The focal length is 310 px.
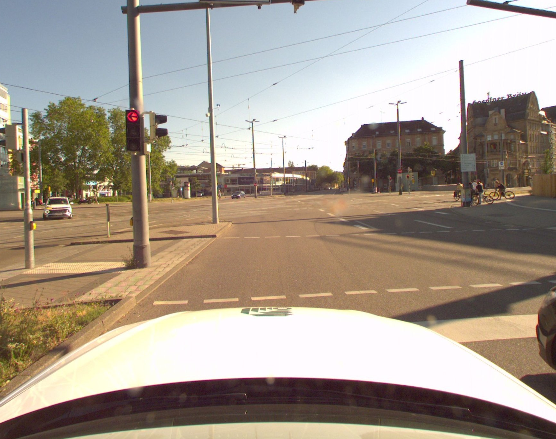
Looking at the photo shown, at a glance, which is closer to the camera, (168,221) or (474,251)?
(474,251)

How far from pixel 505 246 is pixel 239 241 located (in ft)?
23.7

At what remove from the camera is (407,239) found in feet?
32.3

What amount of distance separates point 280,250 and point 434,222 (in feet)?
31.9

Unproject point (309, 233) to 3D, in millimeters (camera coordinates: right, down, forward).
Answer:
(1082, 474, 11150)

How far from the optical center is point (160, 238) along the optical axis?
997cm

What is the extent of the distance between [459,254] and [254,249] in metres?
4.89

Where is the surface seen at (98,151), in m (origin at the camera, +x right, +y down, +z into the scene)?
(-32.72, -12.10, 53.96)

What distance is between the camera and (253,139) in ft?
177

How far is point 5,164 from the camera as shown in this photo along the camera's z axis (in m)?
56.1

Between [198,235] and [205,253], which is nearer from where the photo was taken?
[205,253]

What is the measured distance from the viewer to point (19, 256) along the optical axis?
8.16 m

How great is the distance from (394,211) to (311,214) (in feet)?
17.4

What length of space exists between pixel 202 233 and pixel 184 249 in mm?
2266

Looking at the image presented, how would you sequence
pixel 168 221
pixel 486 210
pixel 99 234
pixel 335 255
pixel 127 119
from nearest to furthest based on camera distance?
pixel 127 119 < pixel 335 255 < pixel 99 234 < pixel 168 221 < pixel 486 210

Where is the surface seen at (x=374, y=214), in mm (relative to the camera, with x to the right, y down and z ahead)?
(5637, -333, 18657)

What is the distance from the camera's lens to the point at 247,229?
1231 cm

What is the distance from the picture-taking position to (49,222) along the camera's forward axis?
18.5 m

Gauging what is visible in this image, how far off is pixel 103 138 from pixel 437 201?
173 ft

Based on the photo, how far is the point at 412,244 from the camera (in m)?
8.87

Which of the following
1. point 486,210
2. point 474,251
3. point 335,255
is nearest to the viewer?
point 335,255

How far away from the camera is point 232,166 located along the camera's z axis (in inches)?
2184

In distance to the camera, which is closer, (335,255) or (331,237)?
(335,255)
